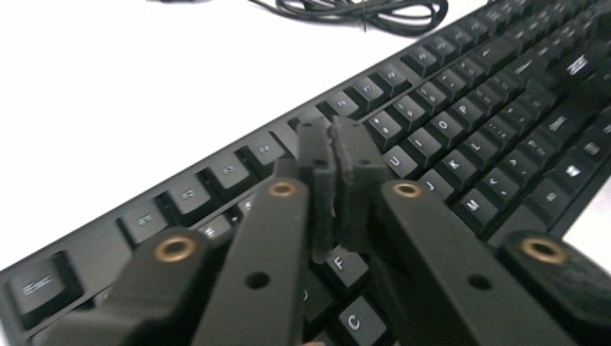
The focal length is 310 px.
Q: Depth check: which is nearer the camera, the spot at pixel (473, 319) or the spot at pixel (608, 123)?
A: the spot at pixel (473, 319)
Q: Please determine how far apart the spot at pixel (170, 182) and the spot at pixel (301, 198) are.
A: 7.9 cm
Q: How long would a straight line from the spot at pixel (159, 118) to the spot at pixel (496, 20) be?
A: 22.8 cm
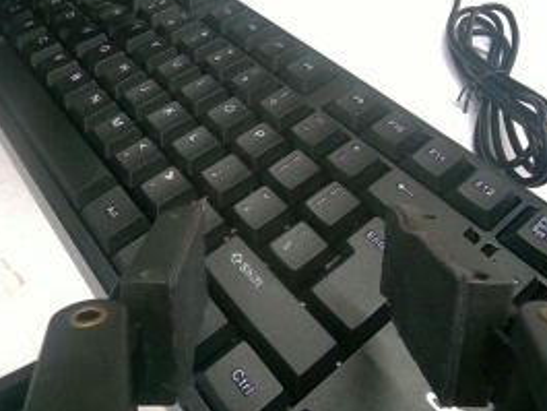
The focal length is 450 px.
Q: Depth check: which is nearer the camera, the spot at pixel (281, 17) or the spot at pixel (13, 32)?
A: the spot at pixel (13, 32)
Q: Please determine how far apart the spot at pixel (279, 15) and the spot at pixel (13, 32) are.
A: 13.8 cm
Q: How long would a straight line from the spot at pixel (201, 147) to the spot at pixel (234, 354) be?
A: 7.7 cm
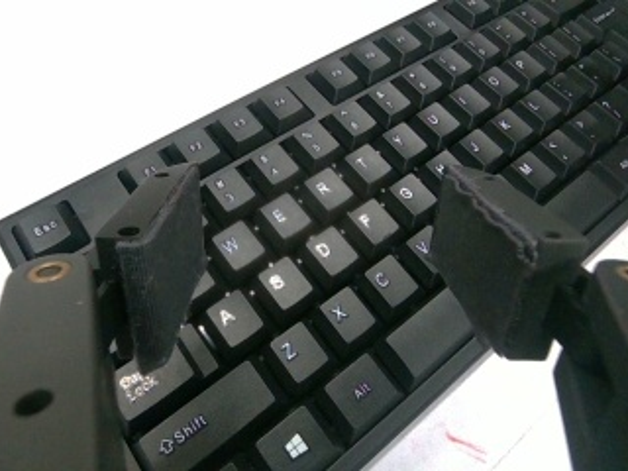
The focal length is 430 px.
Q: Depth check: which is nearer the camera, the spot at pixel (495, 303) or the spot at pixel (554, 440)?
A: the spot at pixel (495, 303)
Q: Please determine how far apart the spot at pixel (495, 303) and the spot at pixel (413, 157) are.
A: 9.8 cm
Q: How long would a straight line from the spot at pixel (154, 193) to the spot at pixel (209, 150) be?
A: 6.6 cm
